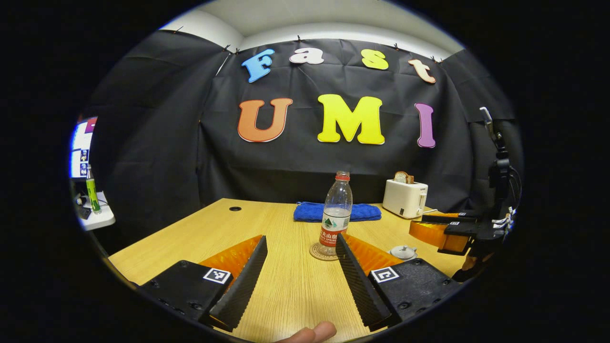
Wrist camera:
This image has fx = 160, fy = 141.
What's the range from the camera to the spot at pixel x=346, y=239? 12.9 cm.
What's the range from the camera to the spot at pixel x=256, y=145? 70.1 cm.
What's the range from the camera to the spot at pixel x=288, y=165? 70.1 cm.
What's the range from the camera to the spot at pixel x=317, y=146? 69.6 cm.
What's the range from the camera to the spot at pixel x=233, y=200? 67.5 cm.
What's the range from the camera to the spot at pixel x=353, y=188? 70.8 cm.
